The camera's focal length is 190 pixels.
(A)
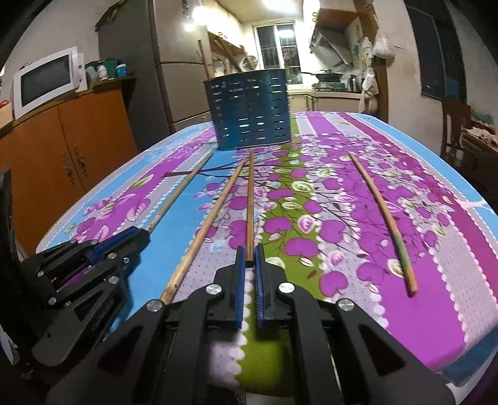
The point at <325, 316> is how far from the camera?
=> 68 millimetres
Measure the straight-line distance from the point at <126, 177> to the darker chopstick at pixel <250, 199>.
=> 316 millimetres
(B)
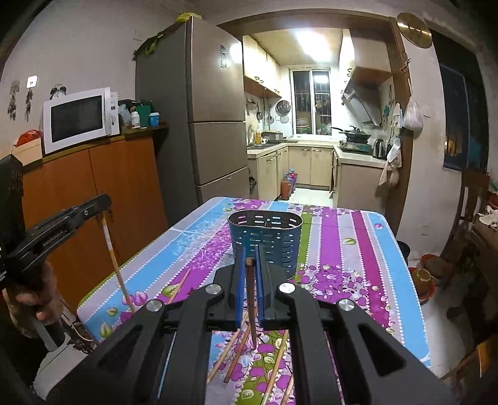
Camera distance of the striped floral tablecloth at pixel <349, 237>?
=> 539 millimetres
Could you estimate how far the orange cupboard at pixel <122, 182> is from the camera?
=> 813 millimetres
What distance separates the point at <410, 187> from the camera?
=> 1104 millimetres
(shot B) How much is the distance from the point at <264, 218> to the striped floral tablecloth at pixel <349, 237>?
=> 305 millimetres
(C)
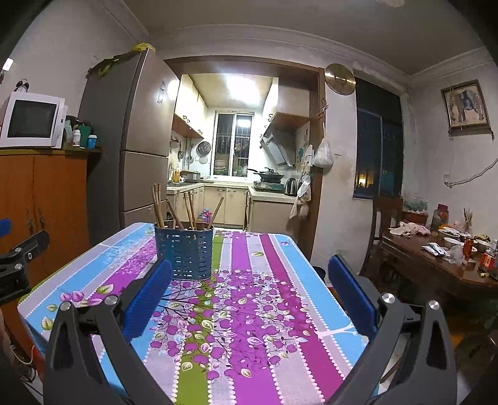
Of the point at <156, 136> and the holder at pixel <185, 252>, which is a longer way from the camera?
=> the point at <156, 136>
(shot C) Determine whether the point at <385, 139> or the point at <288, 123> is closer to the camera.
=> the point at <385, 139>
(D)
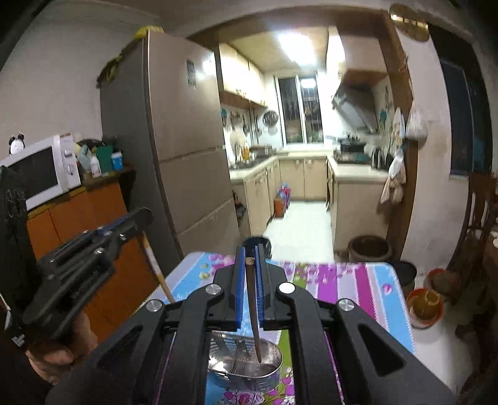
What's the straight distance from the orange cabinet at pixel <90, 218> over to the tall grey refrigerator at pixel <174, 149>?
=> 526 millimetres
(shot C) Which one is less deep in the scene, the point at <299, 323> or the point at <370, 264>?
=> the point at <299, 323>
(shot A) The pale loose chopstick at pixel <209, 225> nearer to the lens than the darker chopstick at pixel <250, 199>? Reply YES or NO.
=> YES
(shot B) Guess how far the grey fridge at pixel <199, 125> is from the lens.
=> 943 millimetres
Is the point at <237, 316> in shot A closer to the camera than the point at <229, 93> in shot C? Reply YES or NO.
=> YES
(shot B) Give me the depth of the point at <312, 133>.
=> 3385 millimetres
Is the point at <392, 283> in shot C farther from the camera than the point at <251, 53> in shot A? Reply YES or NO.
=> NO
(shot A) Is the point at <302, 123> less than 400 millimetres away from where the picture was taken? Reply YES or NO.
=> NO
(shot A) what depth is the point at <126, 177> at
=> 350 millimetres
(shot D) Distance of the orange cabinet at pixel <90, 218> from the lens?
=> 645 millimetres
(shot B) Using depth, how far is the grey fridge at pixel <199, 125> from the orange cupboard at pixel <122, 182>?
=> 512 millimetres
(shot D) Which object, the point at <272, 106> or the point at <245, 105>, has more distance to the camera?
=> the point at <272, 106>
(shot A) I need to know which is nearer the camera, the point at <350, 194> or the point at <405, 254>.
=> the point at <405, 254>
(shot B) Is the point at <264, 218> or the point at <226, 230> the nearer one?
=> the point at <264, 218>
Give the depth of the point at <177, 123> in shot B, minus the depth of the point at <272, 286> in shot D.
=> 876 millimetres
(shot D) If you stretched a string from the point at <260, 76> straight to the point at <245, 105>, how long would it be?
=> 647 millimetres
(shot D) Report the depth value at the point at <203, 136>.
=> 1012 millimetres
